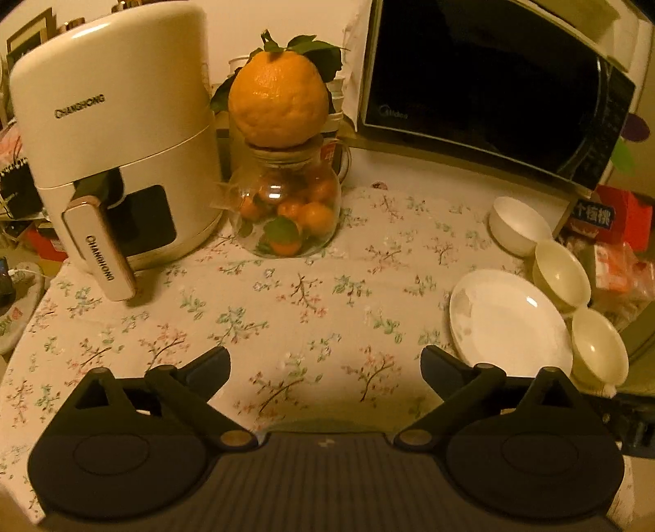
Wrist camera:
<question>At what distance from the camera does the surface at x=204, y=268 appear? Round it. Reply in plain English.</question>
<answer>32 centimetres from the camera.</answer>
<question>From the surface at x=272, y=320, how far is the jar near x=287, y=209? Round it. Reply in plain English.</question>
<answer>Around 13 centimetres.</answer>
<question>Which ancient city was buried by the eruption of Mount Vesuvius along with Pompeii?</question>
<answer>Herculaneum was also buried by the eruption of Mount Vesuvius in AD 79.</answer>
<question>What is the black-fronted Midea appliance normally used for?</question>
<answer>Heating food</answer>
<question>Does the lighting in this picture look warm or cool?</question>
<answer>The lighting looks warm, with a yellowish tint over the scene.</answer>
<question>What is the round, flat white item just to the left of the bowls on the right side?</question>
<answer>Plate</answer>
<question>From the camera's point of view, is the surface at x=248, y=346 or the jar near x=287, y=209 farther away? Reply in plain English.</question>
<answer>The jar near x=287, y=209 is farther.</answer>
